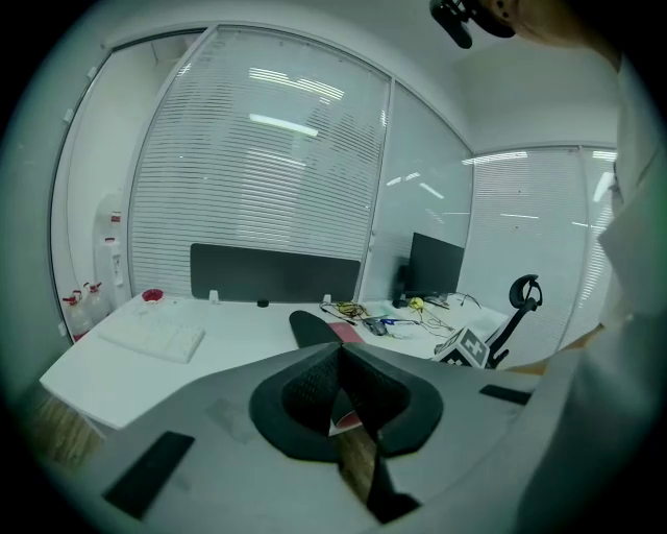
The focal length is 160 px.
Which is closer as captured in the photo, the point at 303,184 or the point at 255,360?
the point at 255,360

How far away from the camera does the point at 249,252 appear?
60.1 centimetres

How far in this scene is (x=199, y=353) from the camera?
1.019ft

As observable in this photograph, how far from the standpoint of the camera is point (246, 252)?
0.596 metres

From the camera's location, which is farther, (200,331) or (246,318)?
(246,318)

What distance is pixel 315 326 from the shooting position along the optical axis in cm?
54.1

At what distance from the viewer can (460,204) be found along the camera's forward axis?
47.16 inches

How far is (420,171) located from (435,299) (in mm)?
959

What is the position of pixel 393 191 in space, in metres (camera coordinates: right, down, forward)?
(0.347, -0.455, 0.865)

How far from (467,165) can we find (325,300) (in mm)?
1903

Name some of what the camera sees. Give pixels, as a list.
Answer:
- slatted glass wall (262, 178)

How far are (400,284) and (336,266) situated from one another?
1.773 ft

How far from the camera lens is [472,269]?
4.231 ft

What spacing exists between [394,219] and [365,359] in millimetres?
957

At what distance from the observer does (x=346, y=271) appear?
0.806 m

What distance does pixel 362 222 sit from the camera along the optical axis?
84.1 centimetres

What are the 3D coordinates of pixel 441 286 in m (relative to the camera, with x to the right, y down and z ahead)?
(0.750, 0.138, 0.995)

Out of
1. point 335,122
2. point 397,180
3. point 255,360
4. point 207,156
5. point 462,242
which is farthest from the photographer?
point 462,242
